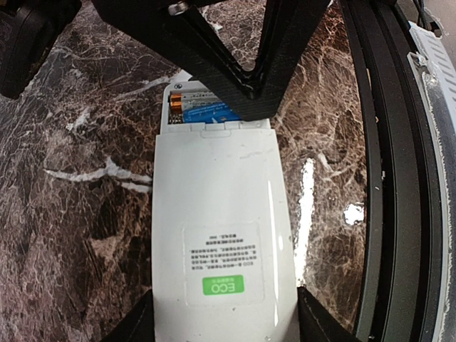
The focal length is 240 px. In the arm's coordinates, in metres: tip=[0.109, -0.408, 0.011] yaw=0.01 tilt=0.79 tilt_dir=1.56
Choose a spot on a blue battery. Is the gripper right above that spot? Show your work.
Blue battery: pixel (217, 113)
Going straight down, the gripper lands at: (227, 301)
Offset right in the picture ~ -0.003 m
Offset up in the picture ~ 0.082 m
Picture right, in the arm's axes = (cos(yaw), sin(yaw)) = (cos(0.01), sin(0.01)) = (1.000, 0.010)
Picture up, in the arm's axes = (-sin(yaw), cos(yaw)) = (-0.010, 1.000)
Move = offset right * picture right + offset up * picture up = -0.003 * (1.000, 0.010) + 0.082 * (-0.010, 1.000) = (-0.004, 0.082) m
Target = tip + move = (0.109, -0.408) + (-0.004, 0.082) = (0.105, -0.326) m
Distance to move = sqrt((-0.004)**2 + 0.082**2) = 0.082 m
Lined up (within 0.02 m)? 0.082 >= 0.02, so no
